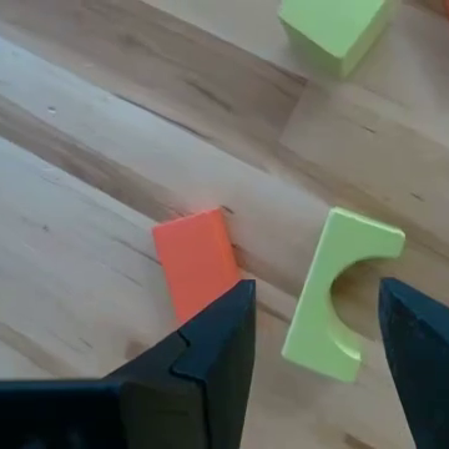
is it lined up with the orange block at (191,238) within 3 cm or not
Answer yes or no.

No

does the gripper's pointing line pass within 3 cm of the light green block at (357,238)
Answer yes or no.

Yes

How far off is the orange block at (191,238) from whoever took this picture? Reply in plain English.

From where the picture was taken, the orange block at (191,238) is about 17.4 cm away.

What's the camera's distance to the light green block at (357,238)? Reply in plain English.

The light green block at (357,238) appears at a camera distance of 15.0 cm.

